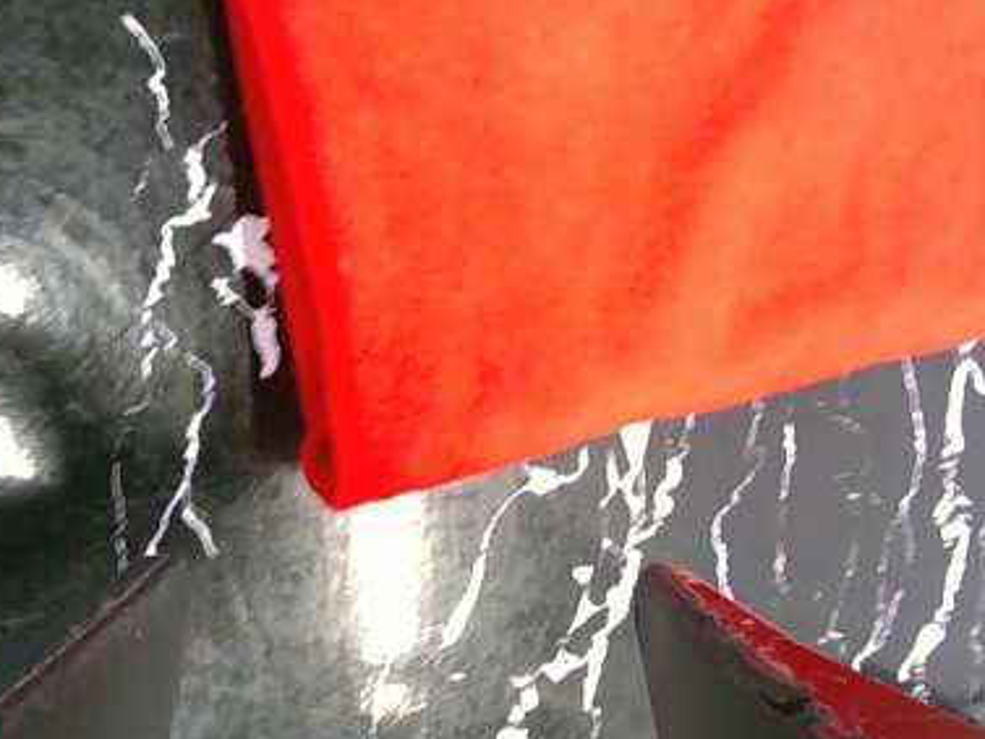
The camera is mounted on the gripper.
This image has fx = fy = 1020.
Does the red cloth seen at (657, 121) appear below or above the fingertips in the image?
Above

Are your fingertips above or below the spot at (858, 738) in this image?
Above

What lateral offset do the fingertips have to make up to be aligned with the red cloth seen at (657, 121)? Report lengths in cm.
Right by 4.5 centimetres

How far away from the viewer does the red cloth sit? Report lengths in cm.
Roughly 19.1 centimetres

